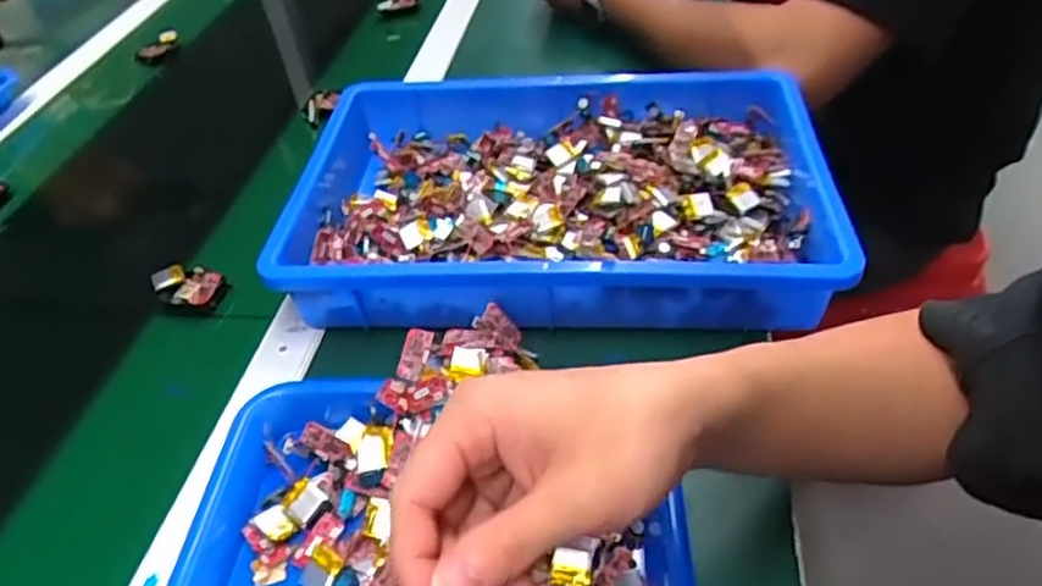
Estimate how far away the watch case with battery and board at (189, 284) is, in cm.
55.9
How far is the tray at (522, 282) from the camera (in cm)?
56.3
